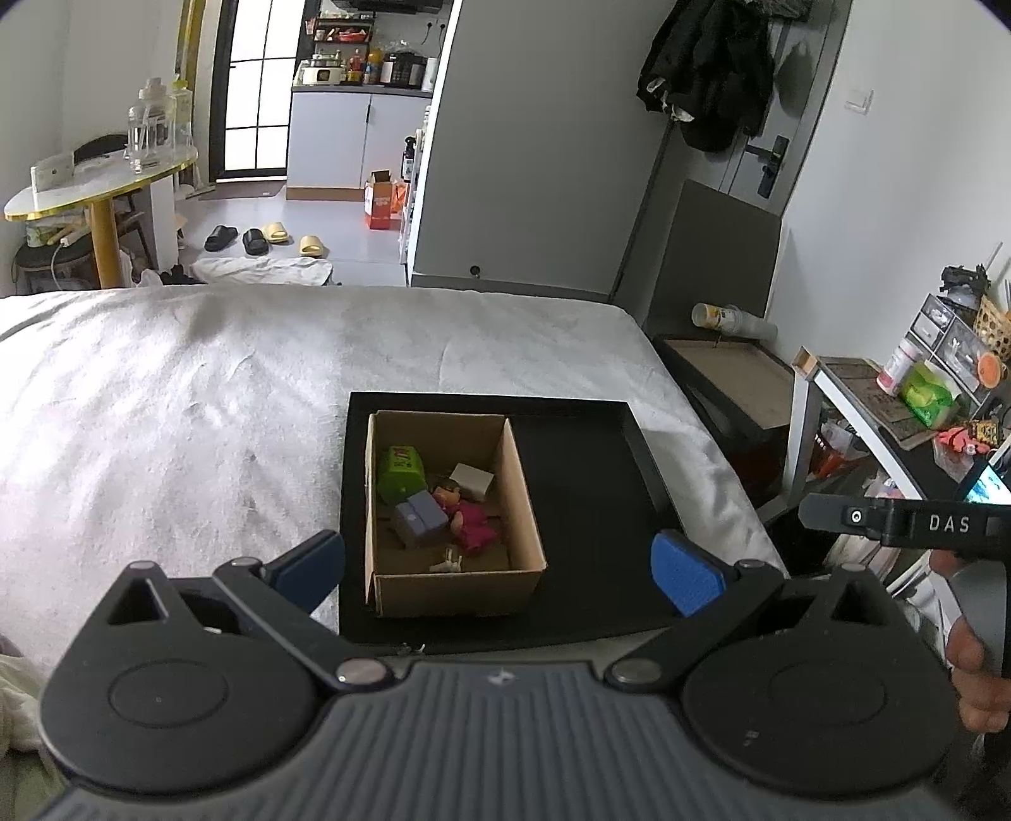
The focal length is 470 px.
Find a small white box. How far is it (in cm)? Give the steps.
Pixel: (472, 480)
Endpoints: (451, 474), (488, 489)
Span in the image = sqrt((488 - 451)**2 + (489 - 474)**2) = 40 px
Actual span ~ 4.6 cm
Distance = focal length * actual span / span in the image = 470 * 4.6 / 40 = 54.0 cm
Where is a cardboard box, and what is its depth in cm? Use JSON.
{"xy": [496, 583], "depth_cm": 39.4}
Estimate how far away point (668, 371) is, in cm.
88.1
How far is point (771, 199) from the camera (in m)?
1.11
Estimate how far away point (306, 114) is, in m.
2.22
